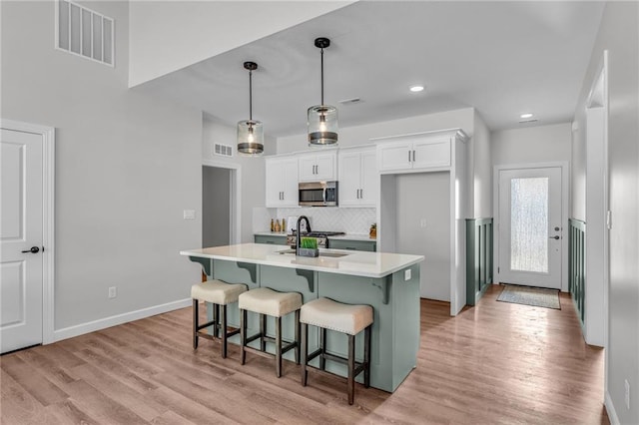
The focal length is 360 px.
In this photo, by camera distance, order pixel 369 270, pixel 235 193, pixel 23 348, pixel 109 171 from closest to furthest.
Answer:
pixel 369 270, pixel 23 348, pixel 109 171, pixel 235 193

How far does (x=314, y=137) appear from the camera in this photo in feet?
9.54

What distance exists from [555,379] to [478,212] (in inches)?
114

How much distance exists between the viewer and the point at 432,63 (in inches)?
135

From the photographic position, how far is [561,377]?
2.80m

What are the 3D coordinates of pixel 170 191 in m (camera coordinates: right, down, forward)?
(-1.95, -0.28, 4.67)

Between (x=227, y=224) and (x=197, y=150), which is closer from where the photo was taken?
(x=197, y=150)

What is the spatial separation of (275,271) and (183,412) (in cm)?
129

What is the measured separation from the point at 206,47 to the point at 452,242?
3510mm

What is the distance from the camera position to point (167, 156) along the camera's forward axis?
4.63 metres

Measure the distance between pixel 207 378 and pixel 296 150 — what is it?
15.2ft

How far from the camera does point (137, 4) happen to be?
4129mm

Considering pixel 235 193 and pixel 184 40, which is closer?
pixel 184 40

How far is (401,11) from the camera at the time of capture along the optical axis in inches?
99.9

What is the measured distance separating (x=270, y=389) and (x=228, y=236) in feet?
15.9

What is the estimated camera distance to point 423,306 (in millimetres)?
4824

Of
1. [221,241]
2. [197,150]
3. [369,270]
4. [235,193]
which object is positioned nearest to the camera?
[369,270]

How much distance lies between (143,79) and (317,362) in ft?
11.7

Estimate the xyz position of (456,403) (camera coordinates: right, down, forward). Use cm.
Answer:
(93, 129, 242)

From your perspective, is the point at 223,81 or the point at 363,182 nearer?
the point at 223,81

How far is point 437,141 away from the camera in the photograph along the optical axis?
450cm

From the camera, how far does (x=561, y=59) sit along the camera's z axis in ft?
11.0

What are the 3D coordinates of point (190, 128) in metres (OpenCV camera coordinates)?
(-1.78, -1.16, 4.92)
